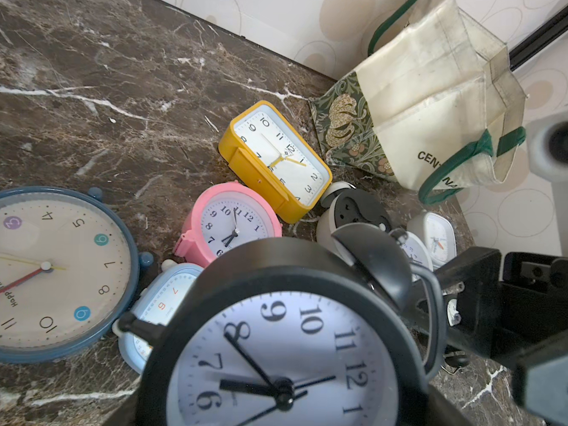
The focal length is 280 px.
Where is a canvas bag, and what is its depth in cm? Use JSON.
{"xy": [420, 118], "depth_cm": 41.6}
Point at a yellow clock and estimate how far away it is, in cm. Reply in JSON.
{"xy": [271, 157], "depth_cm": 38.2}
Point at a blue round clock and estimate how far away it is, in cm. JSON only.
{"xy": [28, 270], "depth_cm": 20.8}
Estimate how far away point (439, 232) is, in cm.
52.6
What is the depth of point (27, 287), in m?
0.205
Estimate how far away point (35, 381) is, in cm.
21.1
